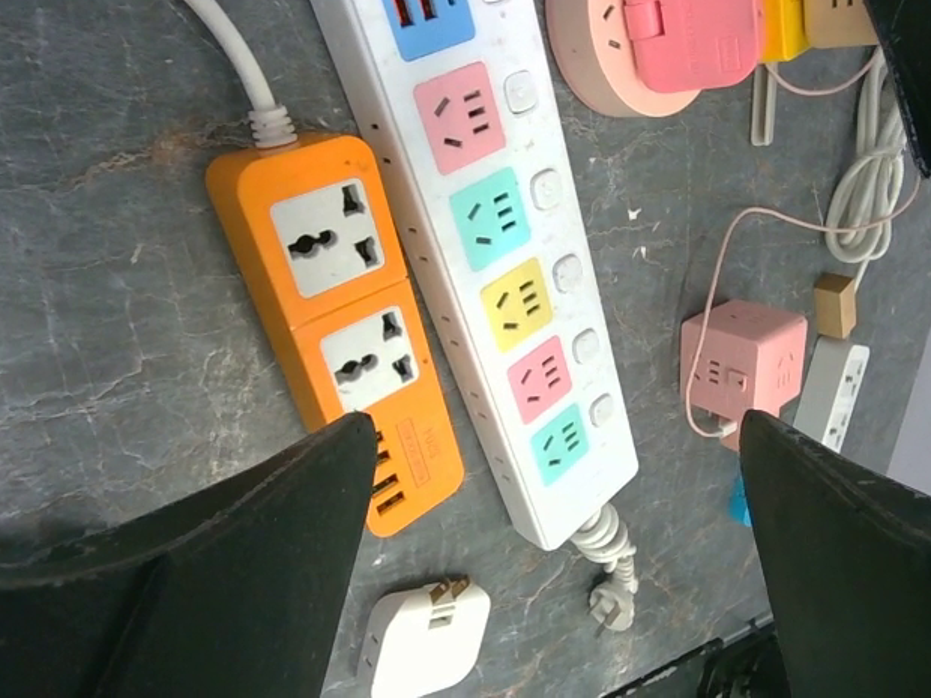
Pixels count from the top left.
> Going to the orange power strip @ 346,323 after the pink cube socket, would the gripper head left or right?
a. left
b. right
a
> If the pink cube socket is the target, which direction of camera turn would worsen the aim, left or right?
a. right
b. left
b
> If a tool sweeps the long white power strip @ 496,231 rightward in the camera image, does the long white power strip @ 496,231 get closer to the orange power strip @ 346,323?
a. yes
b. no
b
